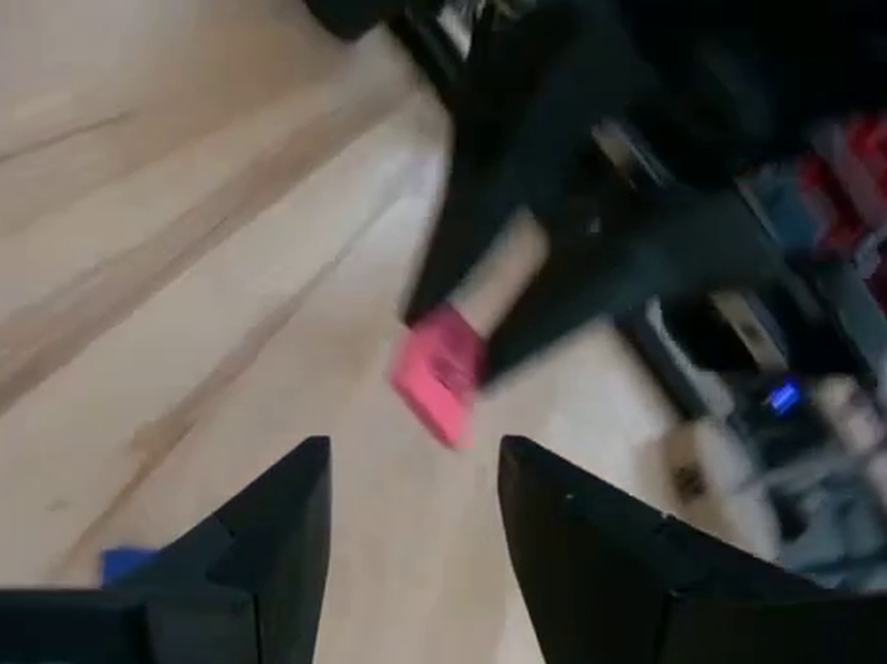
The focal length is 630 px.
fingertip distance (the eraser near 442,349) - 0.04 m
